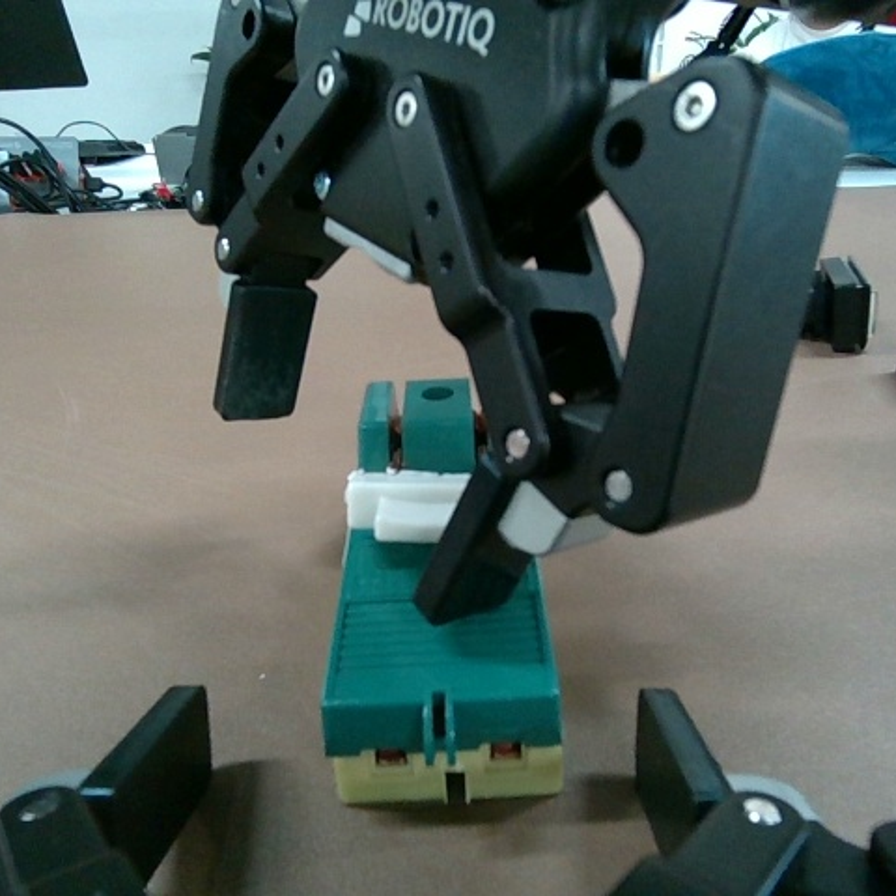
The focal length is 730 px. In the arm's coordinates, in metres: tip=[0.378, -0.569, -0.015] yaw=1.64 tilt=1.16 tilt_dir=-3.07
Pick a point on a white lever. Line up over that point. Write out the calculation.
White lever: at (396, 510)
Where the gripper would land: (421, 729)
Offset right in the picture ≈ -0.004 m
Offset up in the picture ≈ 0.013 m
Picture right, in the arm's axes = (cos(yaw), sin(yaw)) = (cos(1.64), sin(1.64)) = (-0.069, 0.998)
Picture up, in the arm's axes = (-sin(yaw), cos(yaw)) = (-0.998, -0.069)
Move = offset right · picture right + offset up · picture up = -0.004 · (-0.069, 0.998) + 0.013 · (-0.998, -0.069) = (-0.013, -0.005) m
Goal = tip + move = (0.378, -0.569) + (-0.013, -0.005) = (0.365, -0.574) m
Length of the move = √((-0.013)² + (-0.005)²) = 0.014 m
Lined up before moving (within 0.02 m)? 0.014 < 0.02, so yes
